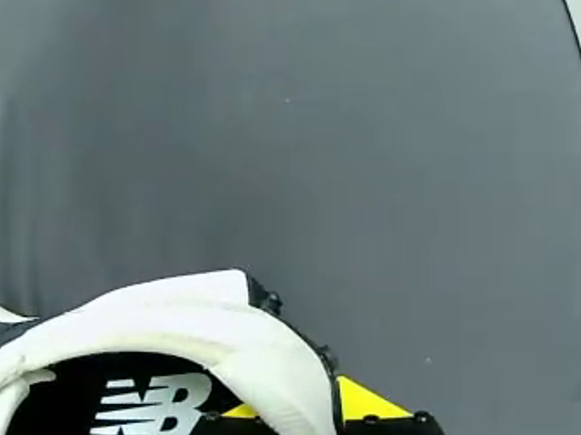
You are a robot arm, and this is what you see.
* **the spot at 235,26 ↔ the spot at 295,184 distance (inches):** 5.2
* **the spot at 498,12 z distance from camera (inches):** 10.0
* **3D distance between the spot at 26,305 and the spot at 363,97 (inches):** 11.8
